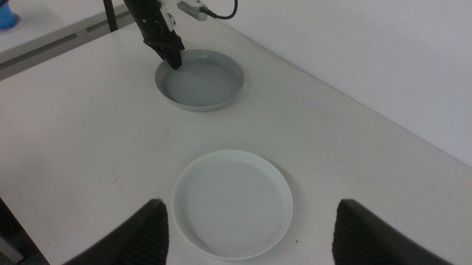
Left or right: which way must the jaws travel to line up with the white bowl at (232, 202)? Tell me briefly.
Answer: Left.
If I'm looking through this camera, how far away is the white bowl? Measure in metres. Tell me briefly.
Answer: Estimated at 0.529 m.
